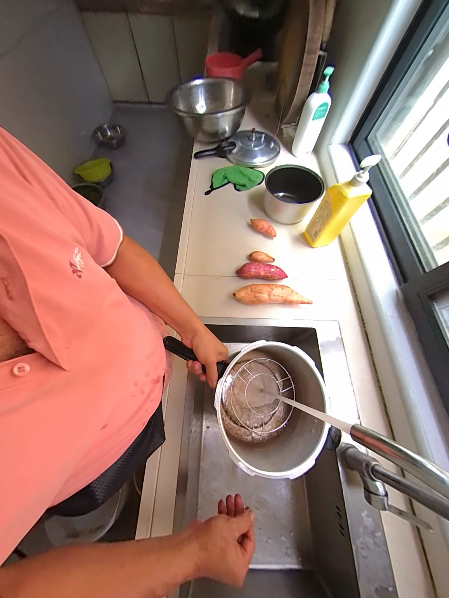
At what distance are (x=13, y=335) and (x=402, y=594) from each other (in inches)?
30.41

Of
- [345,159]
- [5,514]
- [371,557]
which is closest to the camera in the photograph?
[5,514]

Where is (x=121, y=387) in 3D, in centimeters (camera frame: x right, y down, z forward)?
(-14.5, 12.5, 27.2)

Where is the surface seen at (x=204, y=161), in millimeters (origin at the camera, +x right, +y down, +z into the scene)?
(-89, -629, 883)

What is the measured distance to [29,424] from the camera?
163mm

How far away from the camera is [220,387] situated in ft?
1.320

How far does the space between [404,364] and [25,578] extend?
2.444 ft

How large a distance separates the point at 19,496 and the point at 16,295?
0.555 ft

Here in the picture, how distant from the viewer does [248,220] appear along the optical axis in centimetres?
74.8

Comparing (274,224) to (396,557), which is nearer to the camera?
(396,557)

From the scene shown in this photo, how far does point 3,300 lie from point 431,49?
1163 millimetres

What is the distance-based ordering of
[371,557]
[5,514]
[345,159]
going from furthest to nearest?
[345,159], [371,557], [5,514]

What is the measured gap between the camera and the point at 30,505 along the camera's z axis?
0.559 feet

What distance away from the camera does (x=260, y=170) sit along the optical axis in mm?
869

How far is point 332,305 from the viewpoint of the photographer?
0.619m

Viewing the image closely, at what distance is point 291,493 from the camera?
58.3cm

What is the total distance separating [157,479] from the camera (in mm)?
439

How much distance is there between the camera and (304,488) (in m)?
0.583

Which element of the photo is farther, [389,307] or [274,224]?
[274,224]

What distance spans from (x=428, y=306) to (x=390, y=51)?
31.80 inches

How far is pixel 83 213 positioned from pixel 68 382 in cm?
22.2

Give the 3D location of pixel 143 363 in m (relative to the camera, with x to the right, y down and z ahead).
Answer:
(-0.133, 0.106, 0.319)

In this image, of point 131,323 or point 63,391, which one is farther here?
point 131,323
